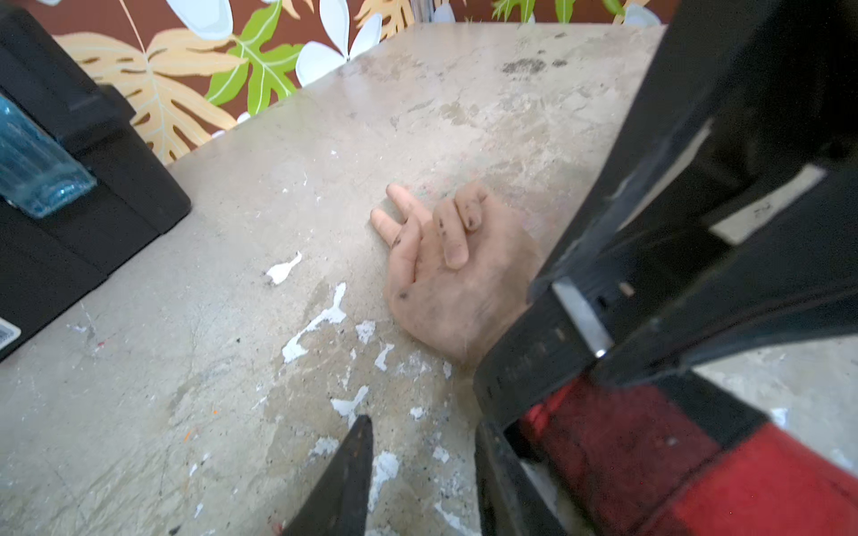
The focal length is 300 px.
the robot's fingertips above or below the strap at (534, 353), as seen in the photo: below
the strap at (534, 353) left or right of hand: right
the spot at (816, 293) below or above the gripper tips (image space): above
